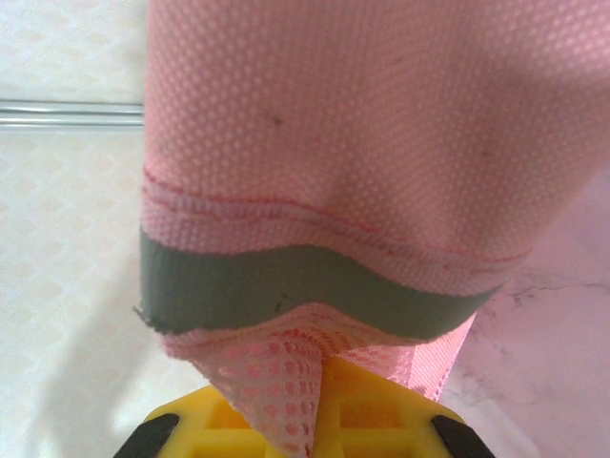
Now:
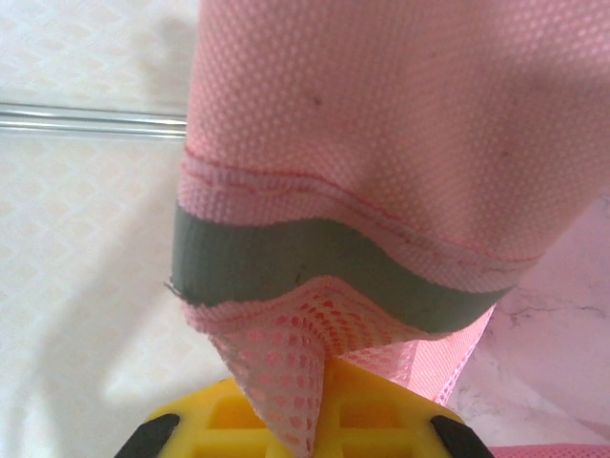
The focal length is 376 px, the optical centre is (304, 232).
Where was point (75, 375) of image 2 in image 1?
[77, 371]
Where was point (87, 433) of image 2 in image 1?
[91, 428]
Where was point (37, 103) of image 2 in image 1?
[24, 98]
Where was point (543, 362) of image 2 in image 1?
[548, 343]
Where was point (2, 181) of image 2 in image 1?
out of view
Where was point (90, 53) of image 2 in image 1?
[72, 43]
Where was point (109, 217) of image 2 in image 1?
[104, 211]
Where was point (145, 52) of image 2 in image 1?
[128, 38]
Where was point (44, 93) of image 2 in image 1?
[30, 86]
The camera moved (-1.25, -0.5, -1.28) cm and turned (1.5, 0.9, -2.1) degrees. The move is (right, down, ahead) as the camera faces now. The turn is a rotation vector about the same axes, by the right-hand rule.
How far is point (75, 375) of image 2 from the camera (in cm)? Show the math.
Match in image 1: (77, 371)
Lens distortion: small
Without the rotation = (77, 371) rotated by (-1.5, -0.9, 2.1) degrees = (61, 375)
Disparity in x = 61 - 75 = -14 px
Pixels from centre = 61 - 304 = -243 px
Depth = (focal length * move right - pixels from centre * move ahead) / disparity = (376 * (-1.25) - (-243) * (-1.28)) / (-14) = (-470 - 311.04) / (-14) = -781.04 / (-14) = 55.8 cm
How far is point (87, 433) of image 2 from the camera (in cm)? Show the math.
Match in image 1: (91, 428)
Lens distortion: small
Without the rotation = (91, 428) rotated by (-1.5, -0.9, 2.1) degrees = (73, 434)
Disparity in x = 73 - 87 = -14 px
Pixels from centre = 73 - 304 = -231 px
Depth = (focal length * move right - pixels from centre * move ahead) / disparity = (376 * (-1.25) - (-231) * (-1.28)) / (-14) = (-470 - 295.68) / (-14) = -765.68 / (-14) = 54.7 cm
